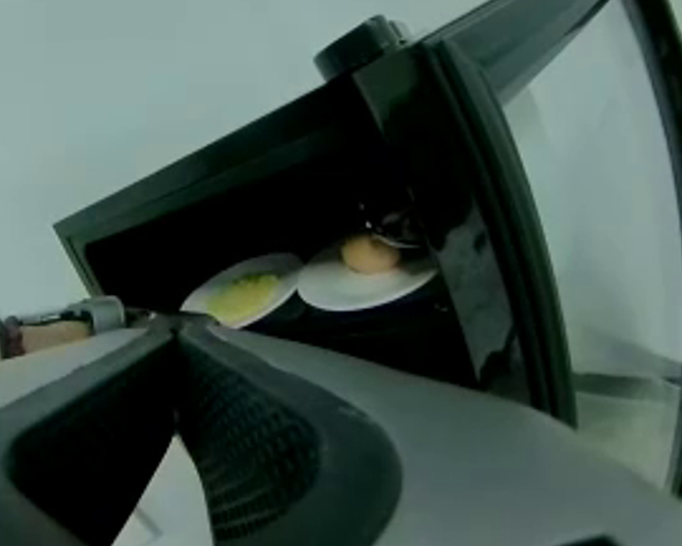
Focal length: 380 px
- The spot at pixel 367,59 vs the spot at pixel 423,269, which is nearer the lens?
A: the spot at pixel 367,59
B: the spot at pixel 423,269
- A: the spot at pixel 367,59
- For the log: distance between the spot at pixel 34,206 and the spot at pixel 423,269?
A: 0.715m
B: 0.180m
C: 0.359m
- A: 0.715m
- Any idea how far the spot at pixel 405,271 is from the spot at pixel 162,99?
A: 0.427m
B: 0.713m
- B: 0.713m
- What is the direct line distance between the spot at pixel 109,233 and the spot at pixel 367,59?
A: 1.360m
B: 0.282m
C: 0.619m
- B: 0.282m
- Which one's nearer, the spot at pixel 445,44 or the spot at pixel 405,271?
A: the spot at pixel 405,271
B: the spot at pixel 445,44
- B: the spot at pixel 445,44
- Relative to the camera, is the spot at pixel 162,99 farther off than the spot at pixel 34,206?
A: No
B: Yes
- B: Yes
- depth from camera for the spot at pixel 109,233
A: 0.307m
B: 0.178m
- A: 0.307m
